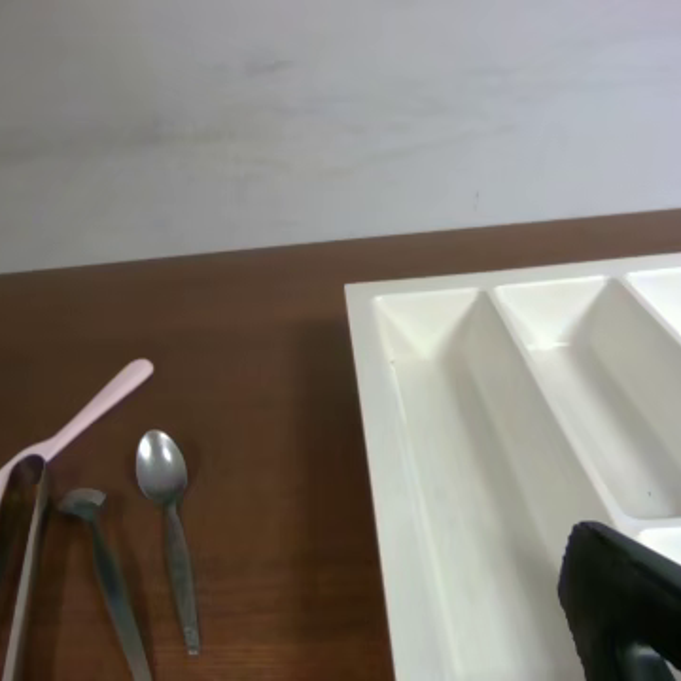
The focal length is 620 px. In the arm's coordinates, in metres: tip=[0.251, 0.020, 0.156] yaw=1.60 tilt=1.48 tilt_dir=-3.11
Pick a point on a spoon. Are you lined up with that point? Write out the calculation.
Spoon: pixel (157, 454)
Where the gripper would land if it went straight down: below the picture
Error right in the picture ≈ -0.080 m
Error up in the picture ≈ 0.188 m
Picture right, in the arm's axes = (cos(yaw), sin(yaw)) = (cos(1.60), sin(1.60)) = (-0.029, 1.000)
Picture up, in the arm's axes = (-sin(yaw), cos(yaw)) = (-1.000, -0.029)
Move = error right × picture right + error up × picture up = -0.080 × (-0.029, 1.000) + 0.188 × (-1.000, -0.029) = (-0.186, -0.085) m
Target = tip + move = (0.251, 0.020) + (-0.186, -0.085) = (0.065, -0.065) m
Length of the move = √((-0.186)² + (-0.085)²) = 0.205 m
Lined up (within 0.02 m)? 0.205 ≥ 0.02, so no
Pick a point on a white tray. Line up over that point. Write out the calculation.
White tray: pixel (574, 386)
Where the gripper would land if it went straight down: below the picture
Error right in the picture ≈ 0.169 m
Error up in the picture ≈ 0.248 m
Picture right, in the arm's axes = (cos(yaw), sin(yaw)) = (cos(1.60), sin(1.60)) = (-0.029, 1.000)
Picture up, in the arm's axes = (-sin(yaw), cos(yaw)) = (-1.000, -0.029)
Move = error right × picture right + error up × picture up = 0.169 × (-0.029, 1.000) + 0.248 × (-1.000, -0.029) = (-0.253, 0.162) m
Target = tip + move = (0.251, 0.020) + (-0.253, 0.162) = (-0.002, 0.182) m
Length of the move = √((-0.253)² + 0.162²) = 0.300 m
Lined up already (within 0.02 m)? 0.300 ≥ 0.02, so no
